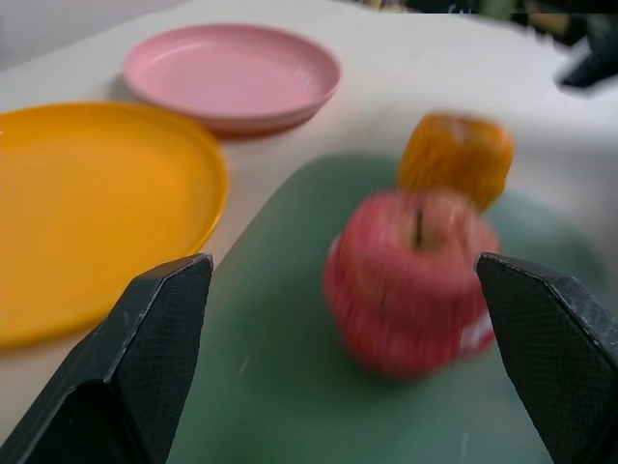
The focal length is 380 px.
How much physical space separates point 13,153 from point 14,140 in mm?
12

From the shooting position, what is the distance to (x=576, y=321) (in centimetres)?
6.3

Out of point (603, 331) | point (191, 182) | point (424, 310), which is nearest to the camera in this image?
point (603, 331)

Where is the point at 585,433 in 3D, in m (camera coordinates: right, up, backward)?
(0.045, -0.033, -0.062)

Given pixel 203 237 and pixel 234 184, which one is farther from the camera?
pixel 234 184

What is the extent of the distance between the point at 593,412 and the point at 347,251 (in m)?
0.089

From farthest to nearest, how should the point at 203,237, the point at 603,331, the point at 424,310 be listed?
the point at 203,237 → the point at 424,310 → the point at 603,331

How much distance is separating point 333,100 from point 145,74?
169mm

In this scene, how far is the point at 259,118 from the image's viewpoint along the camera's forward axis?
28.3cm

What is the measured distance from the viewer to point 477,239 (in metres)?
0.137

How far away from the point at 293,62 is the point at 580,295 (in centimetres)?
37.8

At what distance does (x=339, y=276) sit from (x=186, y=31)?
355 millimetres

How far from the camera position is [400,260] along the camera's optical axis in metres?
0.128

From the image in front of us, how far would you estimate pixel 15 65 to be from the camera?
35.1 centimetres

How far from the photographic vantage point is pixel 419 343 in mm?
130

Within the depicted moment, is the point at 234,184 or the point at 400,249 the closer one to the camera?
the point at 400,249

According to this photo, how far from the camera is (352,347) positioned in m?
0.145

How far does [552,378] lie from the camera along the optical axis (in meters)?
0.069

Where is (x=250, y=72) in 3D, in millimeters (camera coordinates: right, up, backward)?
(-57, 156, -368)

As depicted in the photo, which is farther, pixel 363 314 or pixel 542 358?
pixel 363 314

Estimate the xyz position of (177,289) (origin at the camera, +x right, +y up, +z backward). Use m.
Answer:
(-0.027, -0.011, -0.078)

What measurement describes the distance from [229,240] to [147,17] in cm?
39.7

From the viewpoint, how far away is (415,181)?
23.6 cm
